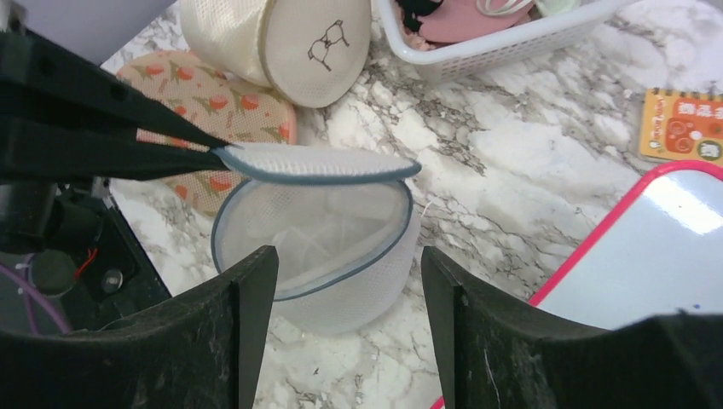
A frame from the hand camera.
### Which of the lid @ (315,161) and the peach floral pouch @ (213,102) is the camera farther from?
peach floral pouch

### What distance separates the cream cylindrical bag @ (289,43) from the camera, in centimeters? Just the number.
39.4

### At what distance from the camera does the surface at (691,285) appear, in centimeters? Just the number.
22.2

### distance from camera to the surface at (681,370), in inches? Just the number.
1.3

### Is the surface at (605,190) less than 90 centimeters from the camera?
yes

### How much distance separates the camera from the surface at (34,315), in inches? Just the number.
19.0

